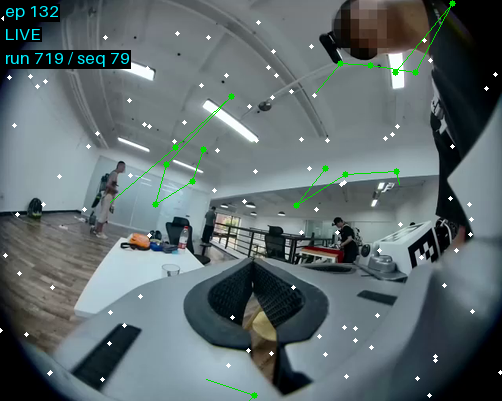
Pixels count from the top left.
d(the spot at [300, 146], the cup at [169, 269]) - 345 centimetres
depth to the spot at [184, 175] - 528 centimetres
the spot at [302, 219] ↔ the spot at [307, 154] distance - 307 centimetres
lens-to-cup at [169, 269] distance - 41 centimetres
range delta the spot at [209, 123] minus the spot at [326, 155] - 88 centimetres
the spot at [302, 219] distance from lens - 488 centimetres
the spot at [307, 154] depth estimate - 268 centimetres
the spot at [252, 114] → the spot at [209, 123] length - 147 centimetres
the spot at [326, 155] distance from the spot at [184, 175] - 574 centimetres
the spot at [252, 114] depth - 260 centimetres
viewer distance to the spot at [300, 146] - 288 centimetres
